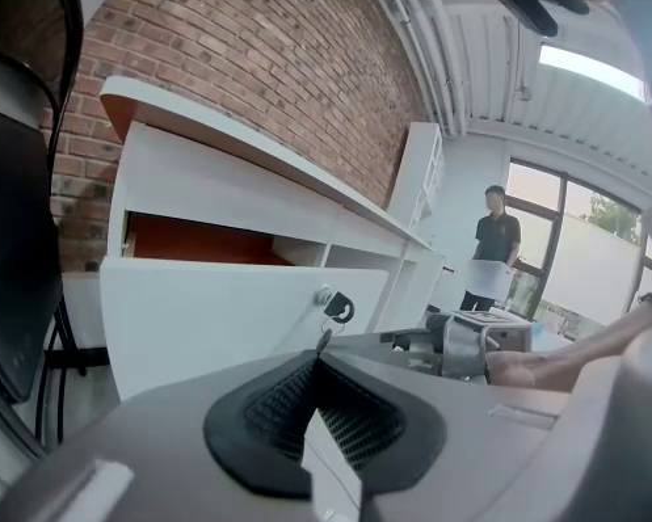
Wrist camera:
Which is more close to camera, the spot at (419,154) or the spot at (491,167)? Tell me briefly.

That would be the spot at (419,154).

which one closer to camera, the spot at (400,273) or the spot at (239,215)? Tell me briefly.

The spot at (239,215) is the nearer one.

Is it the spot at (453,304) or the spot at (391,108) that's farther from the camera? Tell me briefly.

the spot at (453,304)

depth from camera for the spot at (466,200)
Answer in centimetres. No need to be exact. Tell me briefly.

It's 233 cm away.

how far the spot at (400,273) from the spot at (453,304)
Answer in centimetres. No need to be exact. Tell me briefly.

Looks like 203 cm.

